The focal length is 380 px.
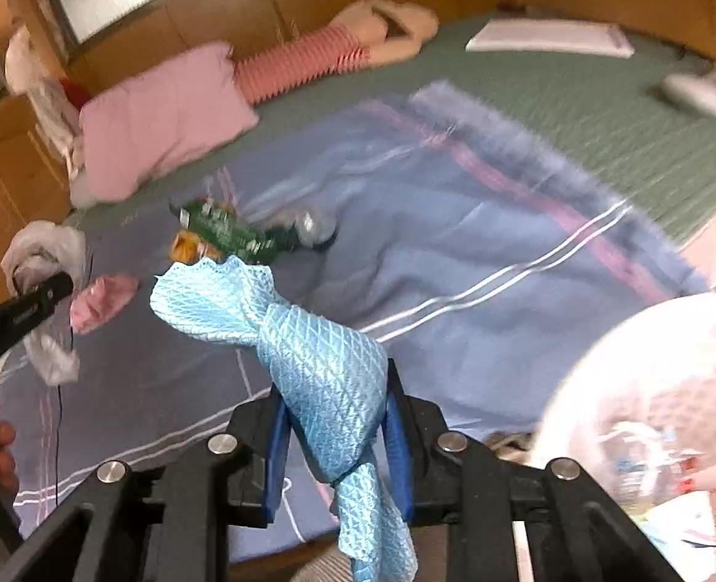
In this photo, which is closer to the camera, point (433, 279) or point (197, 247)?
point (433, 279)

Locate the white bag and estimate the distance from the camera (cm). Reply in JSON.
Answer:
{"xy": [38, 252], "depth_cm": 19.7}

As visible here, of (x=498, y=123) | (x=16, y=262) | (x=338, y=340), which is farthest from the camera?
(x=498, y=123)

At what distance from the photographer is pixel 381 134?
0.61 m

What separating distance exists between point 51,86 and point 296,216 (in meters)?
1.21

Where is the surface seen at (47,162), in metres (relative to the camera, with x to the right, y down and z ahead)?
(-0.940, -0.382, 0.810)

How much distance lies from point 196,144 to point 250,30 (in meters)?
0.70

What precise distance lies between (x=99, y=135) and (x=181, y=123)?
10.09 inches

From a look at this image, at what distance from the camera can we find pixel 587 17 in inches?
37.76

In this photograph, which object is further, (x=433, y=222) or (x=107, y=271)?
(x=107, y=271)

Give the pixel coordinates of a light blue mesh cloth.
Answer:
(320, 369)

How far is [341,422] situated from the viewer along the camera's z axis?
0.10 meters

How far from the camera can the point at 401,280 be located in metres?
0.37

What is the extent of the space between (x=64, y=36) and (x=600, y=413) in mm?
1848

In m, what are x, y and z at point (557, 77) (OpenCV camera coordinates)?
(0.436, -0.448, 0.633)

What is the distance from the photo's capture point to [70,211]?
89.2 cm

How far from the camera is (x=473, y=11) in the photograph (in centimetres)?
128.3

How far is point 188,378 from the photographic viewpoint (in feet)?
1.18

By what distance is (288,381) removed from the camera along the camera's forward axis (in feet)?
0.34
